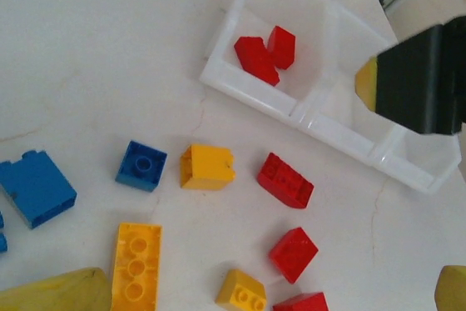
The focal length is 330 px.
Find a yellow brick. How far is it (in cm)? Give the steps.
Location: (136, 274)
Edge pixels: (114, 268), (158, 271)
Size in the image = √((158 − 114)² + (271 − 268)²) = 44 px
Real size ≈ 3.1 cm
Distance from the camera = focal length × real size ÷ size in the image = 330 × 3.1 ÷ 44 = 23.2 cm
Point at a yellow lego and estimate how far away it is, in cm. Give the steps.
Location: (243, 295)
Edge pixels: (223, 285), (265, 306)
Size in the image = √((265 − 223)² + (306 − 285)²) = 47 px
Real size ≈ 3.9 cm
Distance from the camera = focal length × real size ÷ size in the image = 330 × 3.9 ÷ 47 = 27.4 cm
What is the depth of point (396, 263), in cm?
41.6
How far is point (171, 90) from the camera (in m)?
0.333
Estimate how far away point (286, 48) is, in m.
0.415
